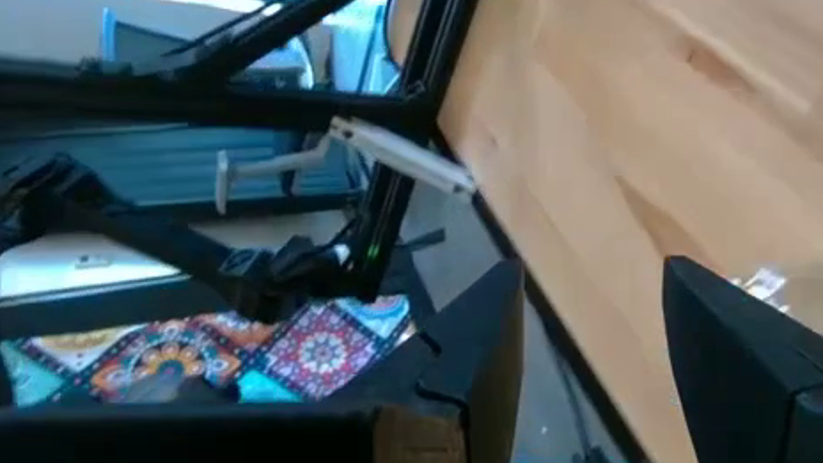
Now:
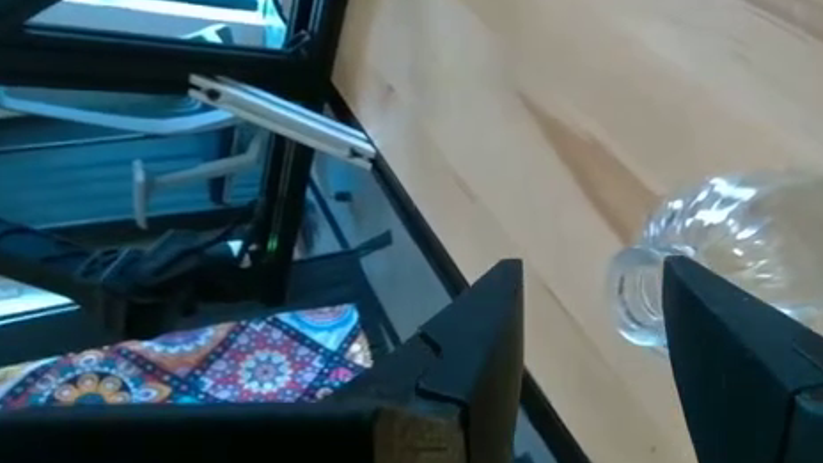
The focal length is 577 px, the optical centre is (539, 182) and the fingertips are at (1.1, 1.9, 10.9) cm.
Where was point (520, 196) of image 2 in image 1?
[602, 244]
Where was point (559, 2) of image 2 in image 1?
[647, 104]
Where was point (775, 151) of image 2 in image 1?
[804, 245]
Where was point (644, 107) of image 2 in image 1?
[711, 198]
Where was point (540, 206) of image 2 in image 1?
[618, 255]
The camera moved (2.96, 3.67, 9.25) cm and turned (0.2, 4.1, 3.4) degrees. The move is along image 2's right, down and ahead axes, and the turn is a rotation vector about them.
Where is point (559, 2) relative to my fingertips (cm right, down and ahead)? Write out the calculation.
In image 1: (647, 104)
Lens distortion: small
Without the rotation = (647, 104) rotated by (-0.2, -4.1, -3.4) degrees = (600, 102)
Shift in y = 102 - 2 = 100 px
Pixels from centre = 102 - 182 = -80 px
Depth = (focal length * move down - pixels from centre * move ahead) / shift = (577 * 3.67 - (-80) * 9.25) / 100 = (2117.59 - (-740)) / 100 = 2857.59 / 100 = 28.6 cm
Right of the camera = (x - centre x) * depth / focal length = (559 - 539) * 28.6 / 577 = 1.0 cm
Down from the camera = (y - centre y) * depth / focal length = (2 - 182) * 28.6 / 577 = -8.9 cm
Offset = (right, down, depth) - fingertips = (1.0, -8.9, 28.6) - (1.1, 1.9, 10.9) = (-0.1, -10.8, 17.7) cm
Is that point where the fingertips would close? no
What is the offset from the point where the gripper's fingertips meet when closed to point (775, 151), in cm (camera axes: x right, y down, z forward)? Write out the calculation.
In image 1: (804, 245)
Lens distortion: small
Without the rotation = (804, 245) rotated by (-0.2, -4.1, -3.4) degrees = (759, 231)
Shift in y = 231 - 151 = 80 px
Pixels from centre = 231 - 182 = 49 px
Depth = (focal length * move down - pixels from centre * move ahead) / shift = (577 * 3.67 - 49 * 9.25) / 80 = (2117.59 - 453.25) / 80 = 1664.34 / 80 = 20.8 cm
Right of the camera = (x - centre x) * depth / focal length = (775 - 539) * 20.8 / 577 = 8.5 cm
Down from the camera = (y - centre y) * depth / focal length = (151 - 182) * 20.8 / 577 = -1.1 cm
Offset = (right, down, depth) - fingertips = (8.5, -1.1, 20.8) - (1.1, 1.9, 10.9) = (7.4, -3.0, 9.9) cm
Is that point where the fingertips would close? no
